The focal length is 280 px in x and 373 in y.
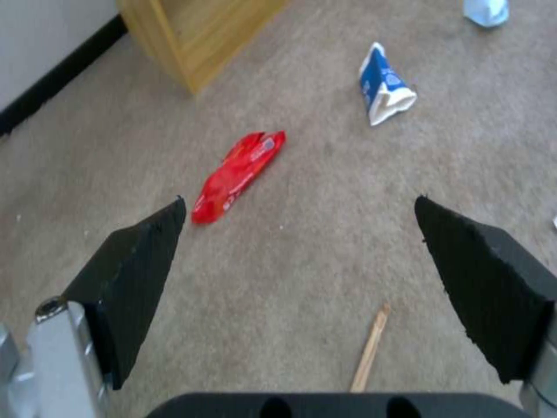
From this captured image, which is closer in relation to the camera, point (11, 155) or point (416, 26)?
point (416, 26)

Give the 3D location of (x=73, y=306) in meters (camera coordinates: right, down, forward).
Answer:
(-0.049, 0.018, 0.066)

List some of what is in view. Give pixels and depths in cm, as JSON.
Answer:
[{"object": "wrapper", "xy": [238, 175], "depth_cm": 52.0}]

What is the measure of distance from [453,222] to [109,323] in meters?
0.110

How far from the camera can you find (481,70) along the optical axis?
0.522m

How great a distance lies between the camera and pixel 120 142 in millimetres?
704

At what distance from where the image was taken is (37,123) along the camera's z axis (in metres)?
0.846

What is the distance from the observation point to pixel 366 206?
18.14 inches

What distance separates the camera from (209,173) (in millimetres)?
582

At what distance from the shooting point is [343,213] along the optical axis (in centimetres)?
46.5

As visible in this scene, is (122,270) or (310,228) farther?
(310,228)

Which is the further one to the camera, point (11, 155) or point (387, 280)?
point (11, 155)

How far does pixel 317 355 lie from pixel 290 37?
578mm

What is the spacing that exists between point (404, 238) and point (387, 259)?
3.7 cm

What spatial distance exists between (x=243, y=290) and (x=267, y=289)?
3.9 cm

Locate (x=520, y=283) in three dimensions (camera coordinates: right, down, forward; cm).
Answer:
(6.4, 1.6, 7.5)

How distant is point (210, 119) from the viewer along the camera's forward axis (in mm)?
653

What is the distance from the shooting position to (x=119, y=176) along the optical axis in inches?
25.51
